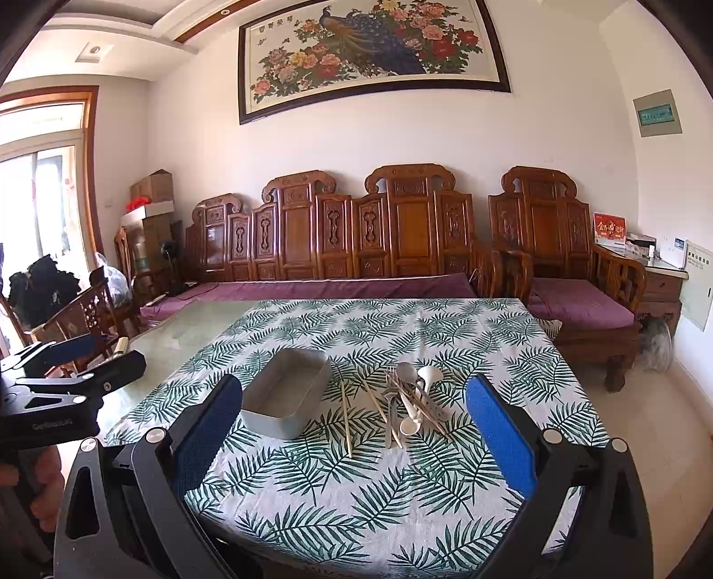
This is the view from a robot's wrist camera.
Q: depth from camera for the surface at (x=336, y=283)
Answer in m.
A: Approx. 1.6 m
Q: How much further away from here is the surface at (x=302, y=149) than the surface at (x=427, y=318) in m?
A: Approx. 0.8 m
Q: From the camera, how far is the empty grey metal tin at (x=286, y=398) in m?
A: Approx. 0.5 m
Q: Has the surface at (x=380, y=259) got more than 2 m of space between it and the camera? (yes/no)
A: No
